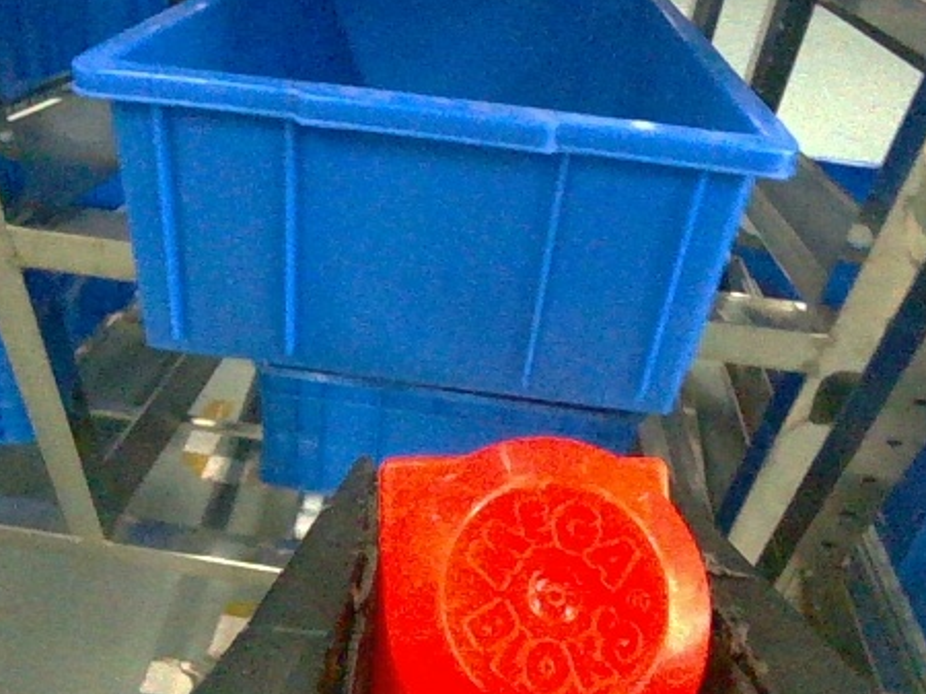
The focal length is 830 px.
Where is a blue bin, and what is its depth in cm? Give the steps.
Pixel: (418, 231)
Edge pixels: (116, 126), (744, 211)
Span in the image = sqrt((744 - 116)^2 + (211 - 126)^2) = 634 px
Actual span ≈ 32.4 cm
Distance = focal length * actual span / span in the image = 830 * 32.4 / 634 = 42.4 cm
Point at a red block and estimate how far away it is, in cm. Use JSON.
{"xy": [552, 604], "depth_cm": 7.1}
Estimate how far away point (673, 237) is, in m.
0.418
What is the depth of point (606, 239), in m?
0.422
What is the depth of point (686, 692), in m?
0.074
